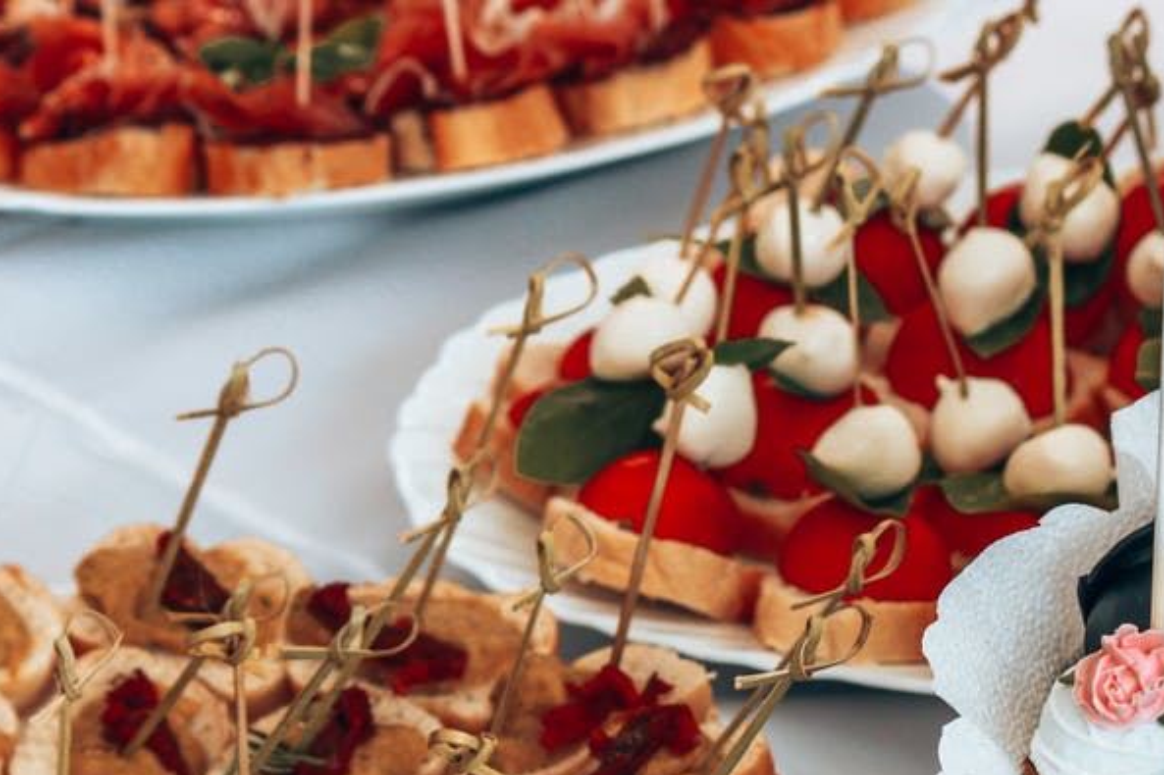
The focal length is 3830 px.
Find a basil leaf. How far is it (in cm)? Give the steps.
Position in the image: (587, 428)
Endpoints: (515, 458), (664, 395)
Size in the image = √((664 − 515)² + (458 − 395)²) = 162 px
Real size ≈ 4.0 cm
Distance from the camera = focal length × real size ÷ size in the image = 3830 × 4.0 ÷ 162 = 94.6 cm
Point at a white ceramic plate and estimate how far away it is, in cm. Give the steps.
Position in the image: (517, 524)
Endpoints: (413, 387), (927, 693)
Size in the image = √((927 − 413)² + (693 − 387)²) = 598 px
Real size ≈ 14.9 cm
Distance from the camera = focal length × real size ÷ size in the image = 3830 × 14.9 ÷ 598 = 95.4 cm
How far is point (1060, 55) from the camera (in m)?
1.298
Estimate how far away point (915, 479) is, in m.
0.906
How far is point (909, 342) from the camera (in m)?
0.969
